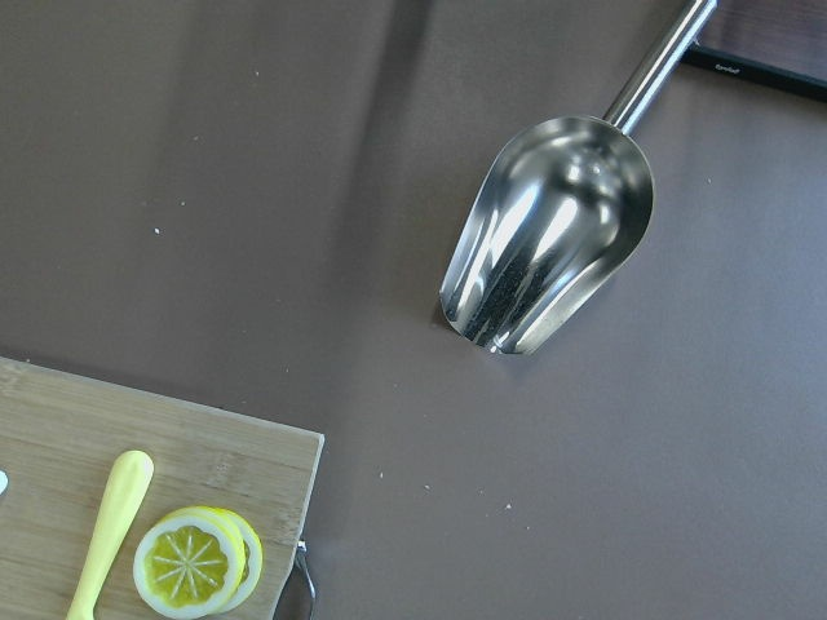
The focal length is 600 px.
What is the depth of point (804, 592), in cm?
37.2
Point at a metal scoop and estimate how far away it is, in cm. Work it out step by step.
Pixel: (551, 239)
Opposite edges: (519, 134), (652, 200)
Size in pixels = sqrt((652 - 519)^2 + (200 - 134)^2) = 148 px
True size: about 8.5 cm
Distance from the camera = focal length * true size / size in pixels = 600 * 8.5 / 148 = 34.5 cm
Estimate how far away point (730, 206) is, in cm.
38.9
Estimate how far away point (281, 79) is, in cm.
38.5
